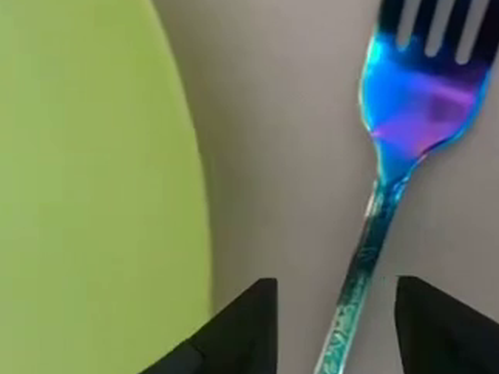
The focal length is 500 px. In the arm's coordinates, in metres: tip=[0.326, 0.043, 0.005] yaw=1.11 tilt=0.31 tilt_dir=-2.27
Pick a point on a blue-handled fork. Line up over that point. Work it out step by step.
Blue-handled fork: at (385, 193)
Spot straight below the gripper: (335, 295)
Offset right in the picture ≈ 0.009 m
Offset up in the picture ≈ 0.024 m
Picture right, in the arm's axes = (cos(yaw), sin(yaw)) = (cos(1.11), sin(1.11)) = (0.445, 0.896)
Picture up, in the arm's axes = (-sin(yaw), cos(yaw)) = (-0.896, 0.445)
Move = offset right · picture right + offset up · picture up = 0.009 · (0.445, 0.896) + 0.024 · (-0.896, 0.445) = (-0.017, 0.019) m
New position = tip + move = (0.326, 0.043) + (-0.017, 0.019) = (0.309, 0.062) m
Length of the move = √((-0.017)² + 0.019²) = 0.025 m
Lined up before moving (within 0.02 m)? 0.025 ≥ 0.02, so no
